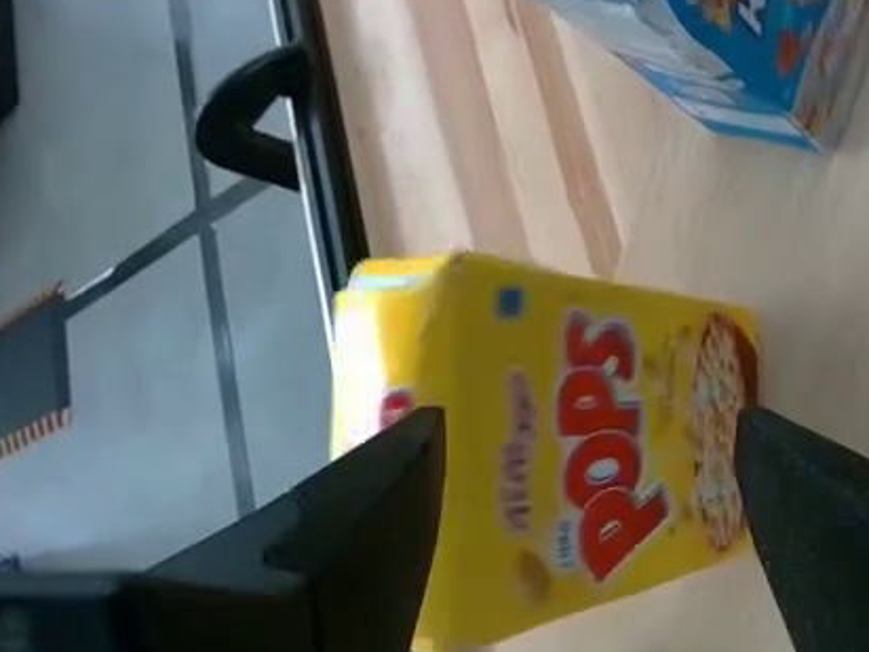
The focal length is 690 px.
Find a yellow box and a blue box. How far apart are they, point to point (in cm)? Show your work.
Yellow box: at (566, 467), depth ≈ 14.6 cm
Blue box: at (735, 11), depth ≈ 14.5 cm
Gap in the image plane ≈ 10.4 cm
Depth gap = 14.6 − 14.5 = 0.1 cm
Distance = √(gap in the image plane² + depth gap²) = √(10.4² + 0.1²) = 10.4 cm
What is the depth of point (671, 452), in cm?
17.6
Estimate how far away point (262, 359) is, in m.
1.76
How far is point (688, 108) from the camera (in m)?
0.21
